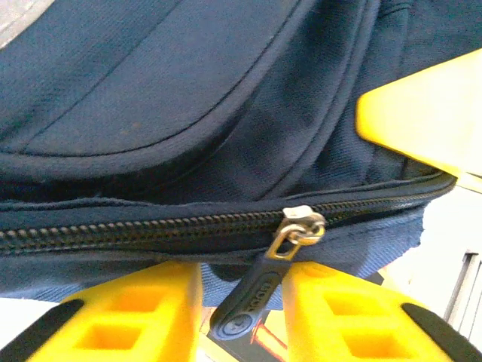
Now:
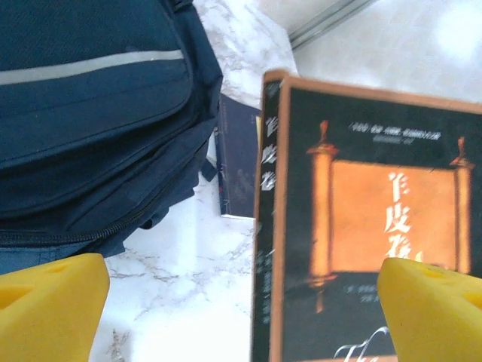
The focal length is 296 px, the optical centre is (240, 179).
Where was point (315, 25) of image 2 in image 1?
out of view
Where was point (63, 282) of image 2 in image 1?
on the gripper
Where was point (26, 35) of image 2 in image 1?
out of view
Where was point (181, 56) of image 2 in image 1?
out of view
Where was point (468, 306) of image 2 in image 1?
on the gripper
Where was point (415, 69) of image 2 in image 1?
out of view
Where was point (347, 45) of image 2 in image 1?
out of view
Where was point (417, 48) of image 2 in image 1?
out of view
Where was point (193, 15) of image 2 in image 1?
out of view
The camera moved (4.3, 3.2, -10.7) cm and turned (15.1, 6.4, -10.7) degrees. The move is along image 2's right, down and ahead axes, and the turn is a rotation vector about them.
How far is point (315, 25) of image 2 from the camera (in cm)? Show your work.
Same point in image 1: out of view, so can't triangulate
Depth ≈ 71.6 cm
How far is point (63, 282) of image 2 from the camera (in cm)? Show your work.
Same point in image 1: it moves with the camera, so can't triangulate
Depth ≈ 7.3 cm
